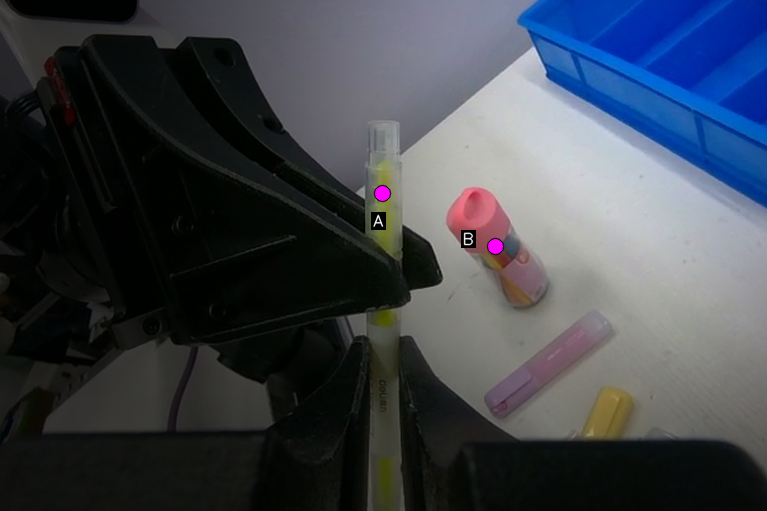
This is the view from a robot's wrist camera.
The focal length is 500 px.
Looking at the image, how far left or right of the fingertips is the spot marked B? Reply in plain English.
Roughly 0.081 meters to the right.
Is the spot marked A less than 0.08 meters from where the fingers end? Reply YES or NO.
YES
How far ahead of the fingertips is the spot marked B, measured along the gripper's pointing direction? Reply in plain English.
Roughly 0.181 meters.
